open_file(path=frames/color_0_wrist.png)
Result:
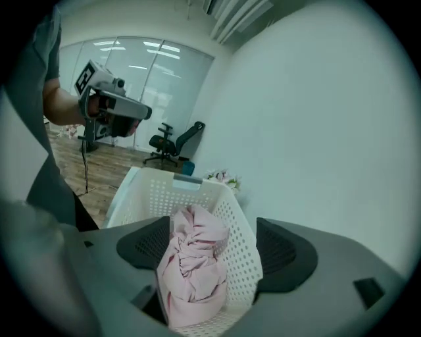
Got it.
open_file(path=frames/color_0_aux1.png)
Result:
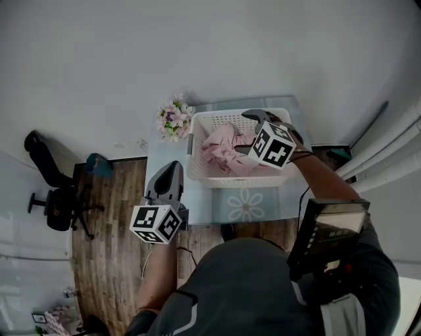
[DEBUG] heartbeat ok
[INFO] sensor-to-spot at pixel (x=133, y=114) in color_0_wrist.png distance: 13.8 cm
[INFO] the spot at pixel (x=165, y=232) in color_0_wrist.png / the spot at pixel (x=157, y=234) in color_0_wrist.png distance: 1.5 cm
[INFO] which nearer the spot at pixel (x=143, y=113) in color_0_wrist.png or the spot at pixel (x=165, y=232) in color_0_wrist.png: The spot at pixel (x=165, y=232) in color_0_wrist.png
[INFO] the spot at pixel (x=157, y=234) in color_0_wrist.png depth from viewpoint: 5.7 cm
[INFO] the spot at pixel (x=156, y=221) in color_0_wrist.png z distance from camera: 6.2 cm
